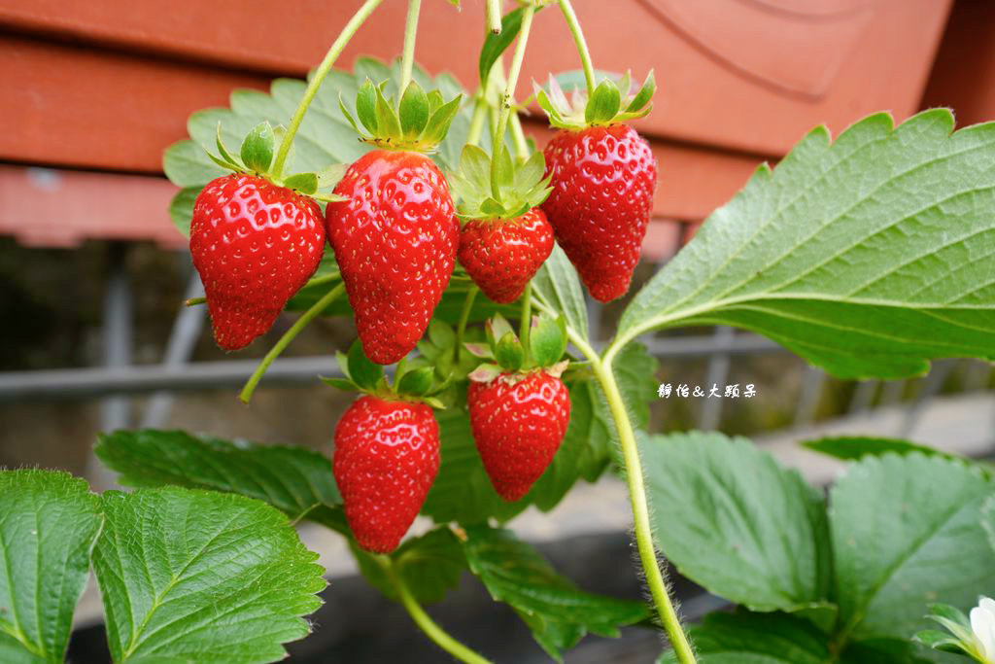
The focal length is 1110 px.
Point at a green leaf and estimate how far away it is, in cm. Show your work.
Position in the image: (228, 471)
Edges: (96, 443), (341, 499)
Apparent size = √((341 - 96)² + (499 - 443)²) = 251 px
Actual size ≈ 7.2 cm
Depth = focal length · actual size / apparent size = 1110 · 7.2 / 251 = 31.8 cm
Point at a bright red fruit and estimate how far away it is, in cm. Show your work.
Position in the image: (393, 248)
Edges: (393, 362), (395, 153)
Apparent size = √((395 - 393)² + (362 - 153)²) = 209 px
Actual size ≈ 4.5 cm
Depth = focal length · actual size / apparent size = 1110 · 4.5 / 209 = 23.9 cm
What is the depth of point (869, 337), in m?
0.331
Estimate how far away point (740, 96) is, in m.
0.417
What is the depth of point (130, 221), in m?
0.405
